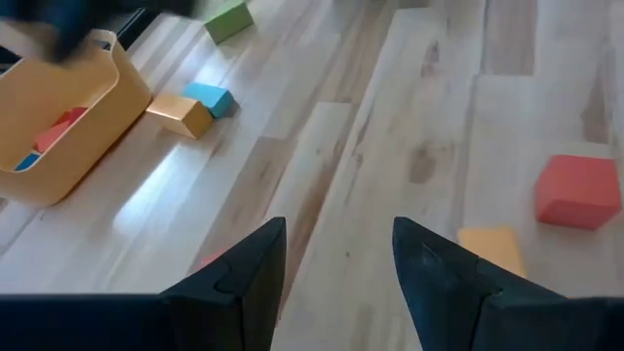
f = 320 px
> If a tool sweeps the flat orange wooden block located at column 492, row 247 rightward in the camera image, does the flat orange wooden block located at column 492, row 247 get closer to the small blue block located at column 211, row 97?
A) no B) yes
A) no
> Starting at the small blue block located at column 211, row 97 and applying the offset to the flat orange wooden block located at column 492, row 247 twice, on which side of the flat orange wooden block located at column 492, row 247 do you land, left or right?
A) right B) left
A) right
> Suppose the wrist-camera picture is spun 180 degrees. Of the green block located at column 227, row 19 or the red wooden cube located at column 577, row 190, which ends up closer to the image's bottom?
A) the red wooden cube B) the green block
B) the green block
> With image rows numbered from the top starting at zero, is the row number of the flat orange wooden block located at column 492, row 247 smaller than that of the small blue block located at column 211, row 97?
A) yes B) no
B) no
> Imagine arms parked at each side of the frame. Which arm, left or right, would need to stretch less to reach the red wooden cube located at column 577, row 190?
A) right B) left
A) right
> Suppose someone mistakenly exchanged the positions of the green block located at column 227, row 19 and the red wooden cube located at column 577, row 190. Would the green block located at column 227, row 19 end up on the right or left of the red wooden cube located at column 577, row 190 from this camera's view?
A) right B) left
A) right
